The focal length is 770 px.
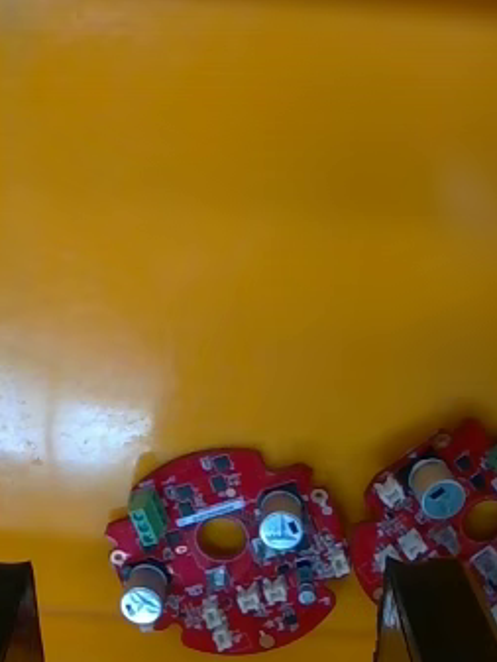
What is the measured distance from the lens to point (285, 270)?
26.7 cm

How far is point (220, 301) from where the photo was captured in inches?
10.73

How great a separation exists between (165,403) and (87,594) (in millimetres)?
101

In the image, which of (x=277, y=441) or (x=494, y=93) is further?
(x=277, y=441)

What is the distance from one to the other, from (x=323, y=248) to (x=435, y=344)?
0.056 metres

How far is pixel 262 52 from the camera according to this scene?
231 mm

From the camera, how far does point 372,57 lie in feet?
0.763

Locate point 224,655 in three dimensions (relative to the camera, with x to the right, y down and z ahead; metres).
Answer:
(-0.010, 0.131, 0.337)

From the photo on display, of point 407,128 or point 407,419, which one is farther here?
point 407,419

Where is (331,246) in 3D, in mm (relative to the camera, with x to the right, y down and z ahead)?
(28, -29, 263)

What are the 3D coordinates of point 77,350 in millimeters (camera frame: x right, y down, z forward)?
(-62, 7, 281)

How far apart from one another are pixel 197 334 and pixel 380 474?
88mm

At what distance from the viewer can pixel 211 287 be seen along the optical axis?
27.0cm

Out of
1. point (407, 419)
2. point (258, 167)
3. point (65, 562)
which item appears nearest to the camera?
point (258, 167)

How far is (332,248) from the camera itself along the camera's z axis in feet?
0.864

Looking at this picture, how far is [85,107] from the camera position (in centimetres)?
23.9

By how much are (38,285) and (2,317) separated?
0.74 inches

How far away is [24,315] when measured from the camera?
27.4cm

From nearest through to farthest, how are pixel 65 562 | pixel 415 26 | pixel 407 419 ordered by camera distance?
1. pixel 415 26
2. pixel 407 419
3. pixel 65 562

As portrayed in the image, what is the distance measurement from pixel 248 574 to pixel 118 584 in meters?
0.057

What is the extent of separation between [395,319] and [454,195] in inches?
1.92

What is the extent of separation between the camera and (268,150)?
0.809ft

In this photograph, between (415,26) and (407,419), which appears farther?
(407,419)
